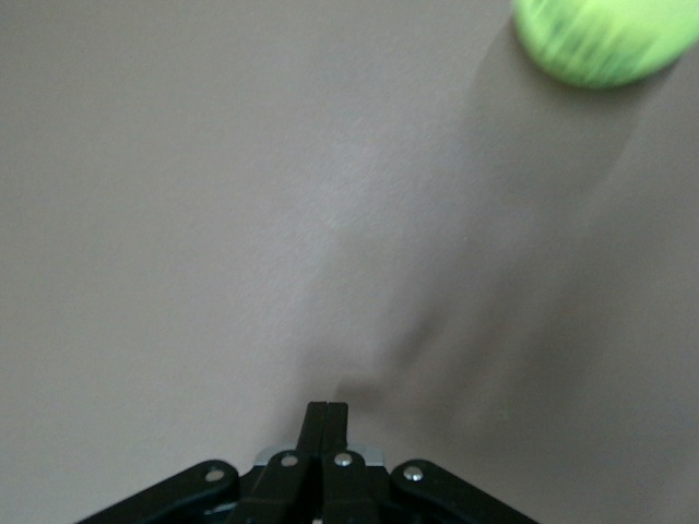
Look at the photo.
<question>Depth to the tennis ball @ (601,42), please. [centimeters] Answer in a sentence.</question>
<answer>The tennis ball @ (601,42) lies at roughly 15.8 centimetres from the camera.</answer>
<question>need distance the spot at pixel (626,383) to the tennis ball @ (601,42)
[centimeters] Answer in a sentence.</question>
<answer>A string stretched from the spot at pixel (626,383) to the tennis ball @ (601,42) would measure 13.3 centimetres.</answer>
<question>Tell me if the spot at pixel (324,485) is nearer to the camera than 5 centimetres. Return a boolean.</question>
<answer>False</answer>
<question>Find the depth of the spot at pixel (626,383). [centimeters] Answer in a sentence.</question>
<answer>Looking through the camera, the spot at pixel (626,383) is about 16.8 centimetres away.</answer>
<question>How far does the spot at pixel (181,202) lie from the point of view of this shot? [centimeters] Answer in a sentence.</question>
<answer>In this image, the depth of the spot at pixel (181,202) is roughly 18.9 centimetres.</answer>
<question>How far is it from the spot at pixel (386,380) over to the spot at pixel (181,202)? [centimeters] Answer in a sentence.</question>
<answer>Going straight from the spot at pixel (386,380) to the spot at pixel (181,202) covers 11.9 centimetres.</answer>
